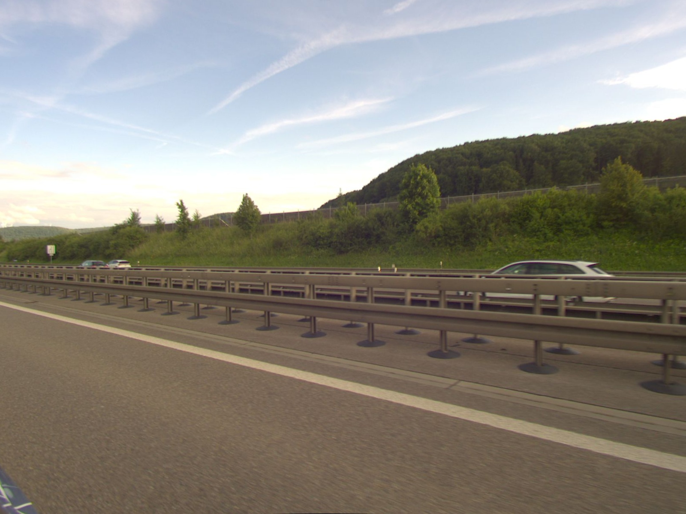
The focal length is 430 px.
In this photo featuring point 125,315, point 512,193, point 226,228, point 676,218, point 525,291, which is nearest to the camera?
point 525,291

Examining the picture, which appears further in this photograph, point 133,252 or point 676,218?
point 133,252

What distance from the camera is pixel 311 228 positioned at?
50.0 m

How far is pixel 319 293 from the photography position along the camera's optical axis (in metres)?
9.72

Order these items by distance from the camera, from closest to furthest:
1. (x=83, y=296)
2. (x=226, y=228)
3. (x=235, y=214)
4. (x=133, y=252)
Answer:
(x=83, y=296)
(x=235, y=214)
(x=226, y=228)
(x=133, y=252)

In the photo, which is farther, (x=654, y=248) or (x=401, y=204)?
(x=401, y=204)

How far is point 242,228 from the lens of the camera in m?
56.0

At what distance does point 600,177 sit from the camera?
114 ft

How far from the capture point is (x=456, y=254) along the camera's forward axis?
128 feet

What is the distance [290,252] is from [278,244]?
286 centimetres

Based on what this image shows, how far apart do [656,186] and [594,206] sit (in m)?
7.41

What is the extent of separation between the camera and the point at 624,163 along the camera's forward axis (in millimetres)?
34356

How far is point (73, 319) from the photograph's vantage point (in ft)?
36.2

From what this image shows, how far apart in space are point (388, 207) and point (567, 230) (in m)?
20.8

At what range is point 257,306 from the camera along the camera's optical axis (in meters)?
8.41

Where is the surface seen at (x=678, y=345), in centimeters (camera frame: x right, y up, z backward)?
(336, -87, -443)

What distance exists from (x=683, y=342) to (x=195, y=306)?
9.36 m

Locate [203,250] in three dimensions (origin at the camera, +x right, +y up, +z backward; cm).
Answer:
(-1931, 91, -5861)

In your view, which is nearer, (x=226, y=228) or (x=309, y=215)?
(x=309, y=215)

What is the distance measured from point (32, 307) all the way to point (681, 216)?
126 ft

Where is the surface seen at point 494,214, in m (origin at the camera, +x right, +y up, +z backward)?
(13.37, 3.66, -38.38)

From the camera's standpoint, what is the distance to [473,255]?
3826cm

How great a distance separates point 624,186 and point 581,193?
3.83 meters
